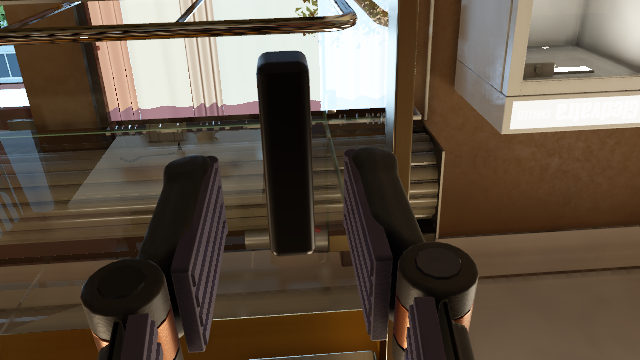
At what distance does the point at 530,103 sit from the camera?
2045 mm

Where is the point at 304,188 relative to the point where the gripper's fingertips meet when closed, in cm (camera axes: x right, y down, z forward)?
(0.4, -0.8, 2.0)

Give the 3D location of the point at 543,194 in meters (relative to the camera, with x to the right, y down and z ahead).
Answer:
(1.213, 0.079, 2.963)

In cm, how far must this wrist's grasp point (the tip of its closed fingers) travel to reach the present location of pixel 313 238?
3.1

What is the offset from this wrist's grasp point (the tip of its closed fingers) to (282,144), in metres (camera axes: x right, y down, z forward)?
(-0.001, -0.020, 0.014)

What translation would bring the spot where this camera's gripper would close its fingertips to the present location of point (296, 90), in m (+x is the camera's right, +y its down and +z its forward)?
(0.003, -0.034, 0.008)

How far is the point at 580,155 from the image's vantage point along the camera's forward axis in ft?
9.44

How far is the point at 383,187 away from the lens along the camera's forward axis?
0.410 ft

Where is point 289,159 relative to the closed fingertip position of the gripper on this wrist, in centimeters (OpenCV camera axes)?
(0.0, -1.6, 1.6)

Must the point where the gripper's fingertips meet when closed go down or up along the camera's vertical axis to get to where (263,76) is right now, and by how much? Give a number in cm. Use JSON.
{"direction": "up", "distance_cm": 3.7}

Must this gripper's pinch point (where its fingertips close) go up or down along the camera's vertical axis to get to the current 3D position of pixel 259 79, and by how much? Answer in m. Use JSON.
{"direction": "up", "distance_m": 0.037}

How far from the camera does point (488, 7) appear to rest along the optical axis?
7.050 ft

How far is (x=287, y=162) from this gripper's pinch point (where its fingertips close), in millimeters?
22

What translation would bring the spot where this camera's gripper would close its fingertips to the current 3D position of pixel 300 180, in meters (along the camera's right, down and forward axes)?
(0.003, -0.010, 0.019)

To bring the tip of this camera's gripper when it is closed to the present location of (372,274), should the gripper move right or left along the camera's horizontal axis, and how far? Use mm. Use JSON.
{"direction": "right", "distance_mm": 19}

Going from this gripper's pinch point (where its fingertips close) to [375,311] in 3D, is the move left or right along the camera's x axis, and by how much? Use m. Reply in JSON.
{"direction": "right", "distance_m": 0.020}

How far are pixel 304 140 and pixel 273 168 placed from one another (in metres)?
0.01

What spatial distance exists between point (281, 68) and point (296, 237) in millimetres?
51

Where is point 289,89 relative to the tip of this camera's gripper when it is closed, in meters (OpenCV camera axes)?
(0.001, -0.034, 0.007)
